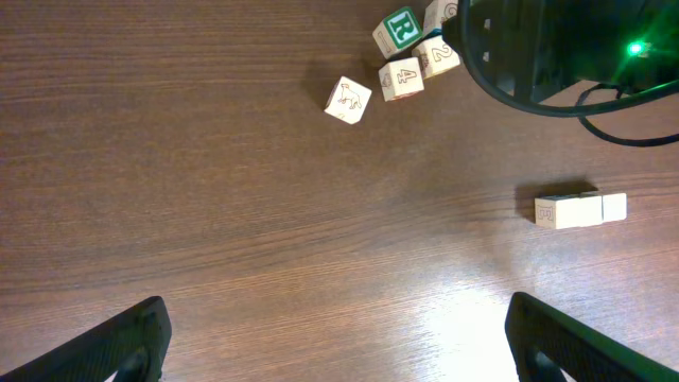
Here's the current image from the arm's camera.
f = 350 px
Are you pointing at the block @ (397, 33) closely enough that the miss is under 3.5 cm?
no
Measure the gap from the fingertips to the plain pale cube @ (350, 96). I need it in cm. Use a full sentence.
Right now, the plain pale cube @ (350, 96) is 23.9 cm from the gripper tips.
How far in the gripper's pointing direction does the block @ (397, 33) lie beyond the fingertips, in cm? Use a full sentence.
Depth-wise, along the approach, the block @ (397, 33) lies in front of the fingers by 26.9 cm.
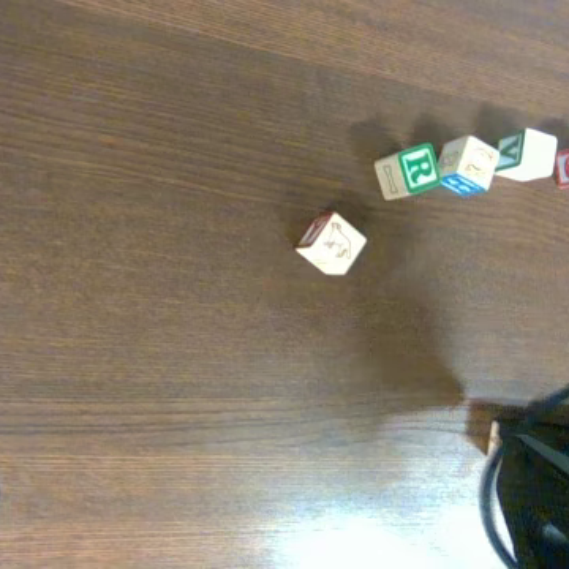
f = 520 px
Are you pointing at the block @ (332, 244) closely enough that the miss is under 3 cm?
no
Measure the gap from the fingertips to the cube @ (468, 158). I need it in cm. Use a full sentence.
Right now, the cube @ (468, 158) is 33.8 cm from the gripper tips.
How far in the gripper's pointing direction does the block @ (332, 244) lie beyond the fingertips, in cm? Use a full sentence.
Depth-wise, along the approach, the block @ (332, 244) lies in front of the fingers by 24.6 cm.
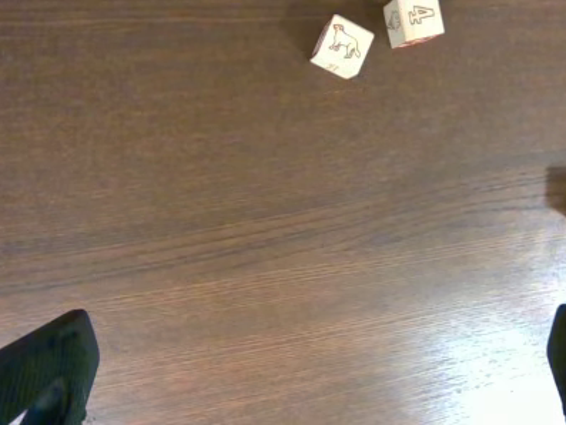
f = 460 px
Measure the gap from the fingertips to the block @ (412, 12). I need it in cm. Use a full sentence.
Right now, the block @ (412, 12) is 26.4 cm from the gripper tips.
How far in the gripper's pointing direction does the plain pale cube @ (345, 40) lie beyond the fingertips, in cm? Use a full sentence.
Depth-wise, along the approach, the plain pale cube @ (345, 40) lies in front of the fingers by 23.9 cm.
